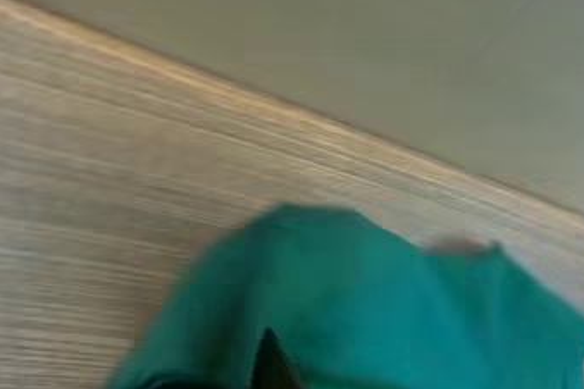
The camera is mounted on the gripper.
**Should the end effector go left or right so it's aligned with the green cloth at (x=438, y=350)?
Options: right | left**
right

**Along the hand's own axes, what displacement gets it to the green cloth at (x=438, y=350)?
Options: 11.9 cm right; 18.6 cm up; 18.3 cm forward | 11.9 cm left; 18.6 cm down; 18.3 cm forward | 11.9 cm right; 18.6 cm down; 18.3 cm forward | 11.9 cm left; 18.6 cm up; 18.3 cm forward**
11.9 cm right; 18.6 cm down; 18.3 cm forward

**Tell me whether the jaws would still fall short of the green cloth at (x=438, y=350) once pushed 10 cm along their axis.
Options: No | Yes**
Yes

